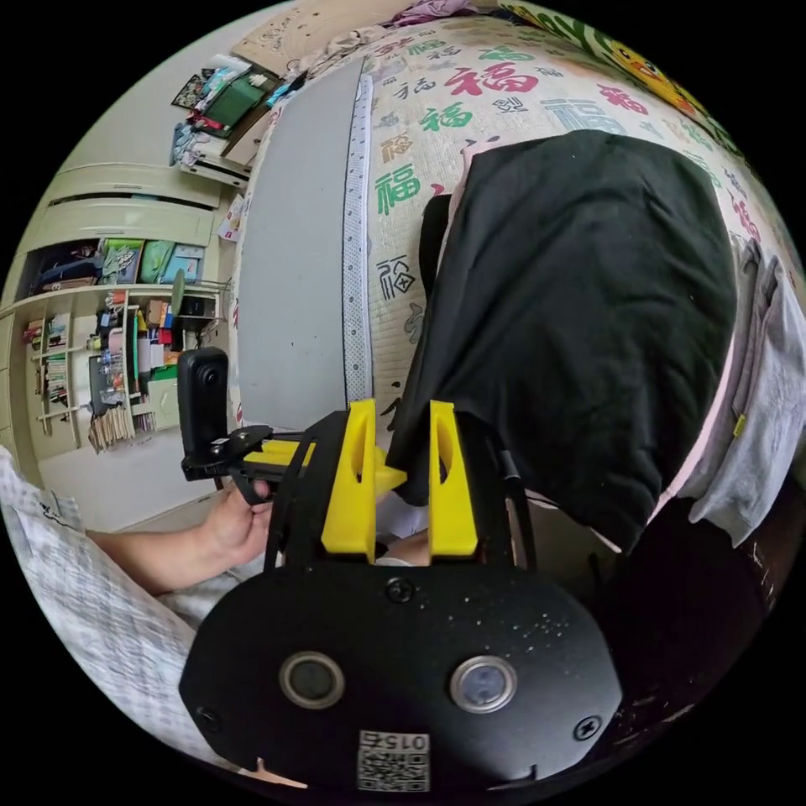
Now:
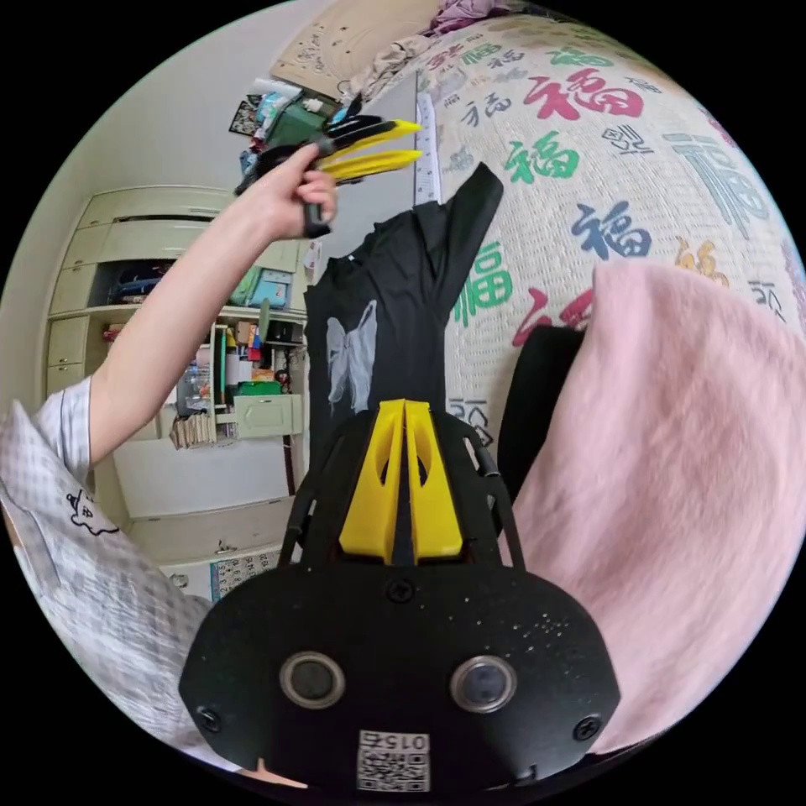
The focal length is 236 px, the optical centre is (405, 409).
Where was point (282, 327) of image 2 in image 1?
[194, 303]
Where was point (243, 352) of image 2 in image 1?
[153, 335]
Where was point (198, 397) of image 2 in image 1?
[112, 389]
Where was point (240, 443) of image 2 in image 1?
[158, 437]
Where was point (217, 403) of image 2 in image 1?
[131, 392]
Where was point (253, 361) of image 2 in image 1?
[164, 344]
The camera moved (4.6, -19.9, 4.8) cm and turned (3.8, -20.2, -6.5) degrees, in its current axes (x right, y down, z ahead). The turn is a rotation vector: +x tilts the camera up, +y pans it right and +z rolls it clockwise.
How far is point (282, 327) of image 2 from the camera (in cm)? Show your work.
Match in image 1: (194, 303)
Lens distortion: too large to triangulate
Estimated depth ≈ 189.1 cm
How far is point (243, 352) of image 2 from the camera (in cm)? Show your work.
Match in image 1: (153, 335)
Lens distortion: too large to triangulate
Estimated depth ≈ 197.7 cm
